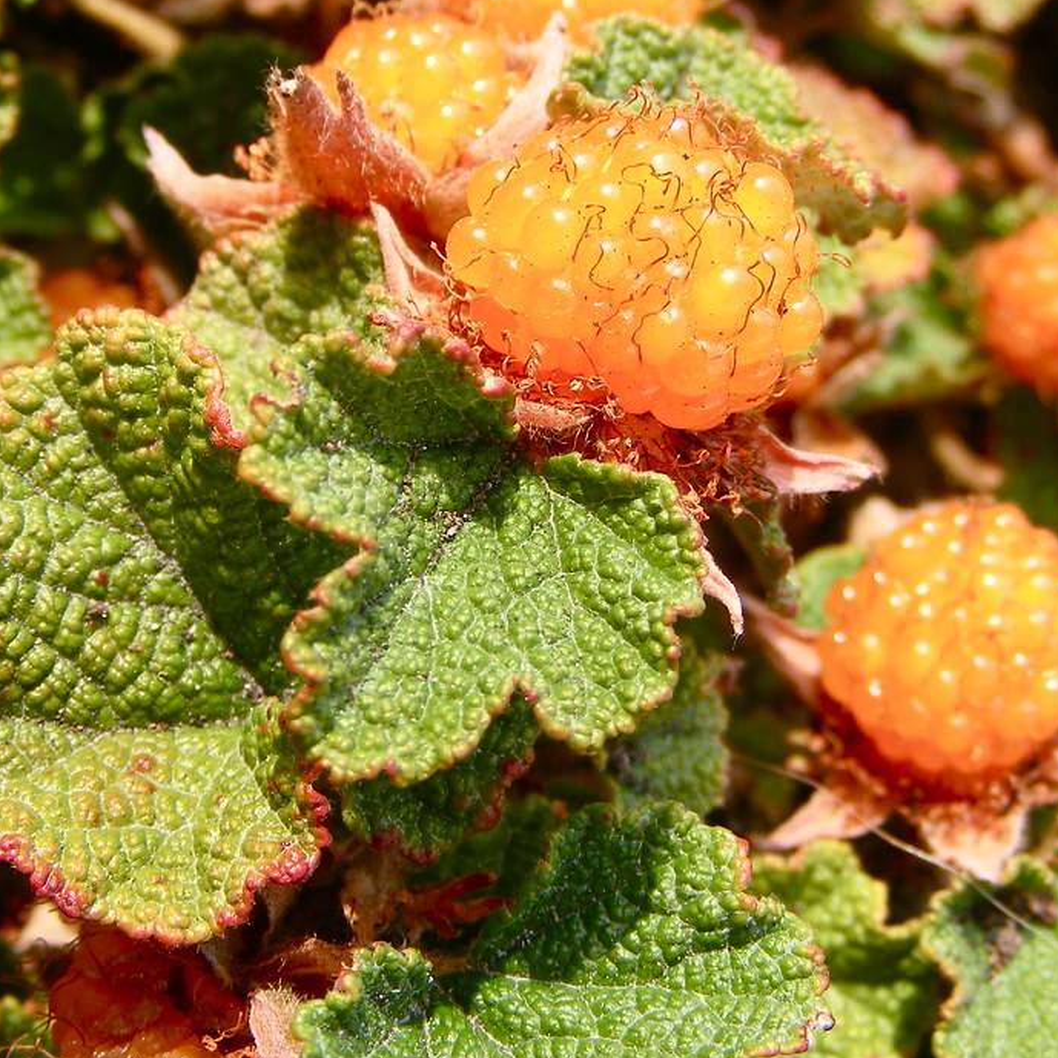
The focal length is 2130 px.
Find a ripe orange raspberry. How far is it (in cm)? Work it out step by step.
Position in the image: (638, 264)
Edge pixels: (459, 221), (820, 315)
Apparent span = √((820 - 459)² + (315 - 221)²) = 373 px
Real span ≈ 1.6 cm
Distance = focal length · real span / apparent span = 2130 · 1.6 / 373 = 9.1 cm
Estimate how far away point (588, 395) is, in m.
0.094
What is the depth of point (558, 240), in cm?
9.0
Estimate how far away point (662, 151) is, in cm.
9.2
